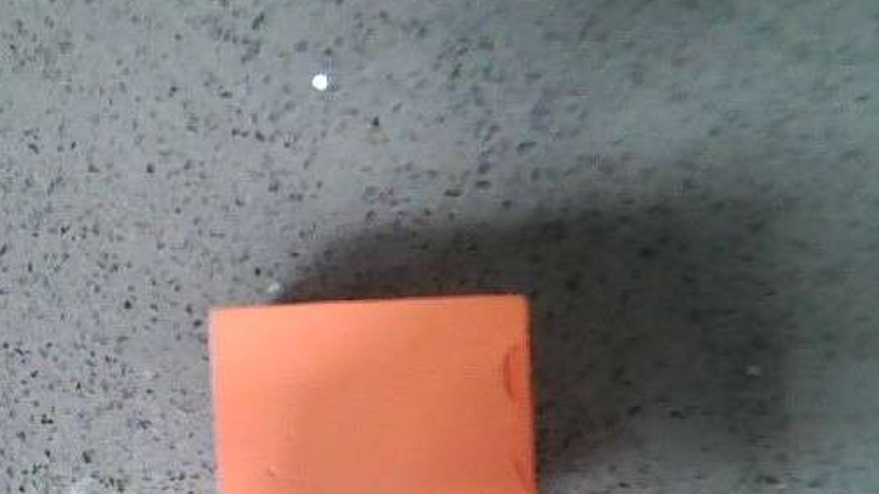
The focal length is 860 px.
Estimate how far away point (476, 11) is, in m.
0.219
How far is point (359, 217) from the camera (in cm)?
22.2
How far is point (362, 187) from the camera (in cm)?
22.1
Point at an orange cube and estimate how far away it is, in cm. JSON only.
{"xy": [374, 418], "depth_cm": 16.3}
